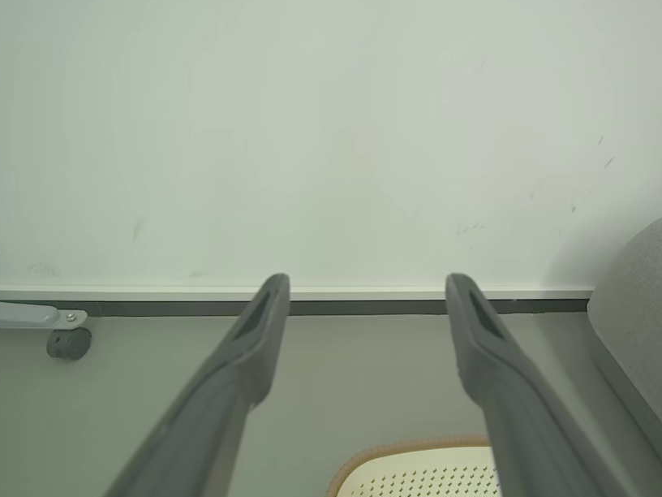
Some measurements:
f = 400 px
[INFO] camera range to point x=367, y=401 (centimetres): 63
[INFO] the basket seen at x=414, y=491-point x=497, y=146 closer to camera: basket seen at x=414, y=491
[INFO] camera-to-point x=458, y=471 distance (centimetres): 44
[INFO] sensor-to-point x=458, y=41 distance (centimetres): 53
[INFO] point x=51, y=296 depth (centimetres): 72
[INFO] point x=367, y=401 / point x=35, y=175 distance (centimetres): 63
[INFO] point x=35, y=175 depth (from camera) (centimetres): 62
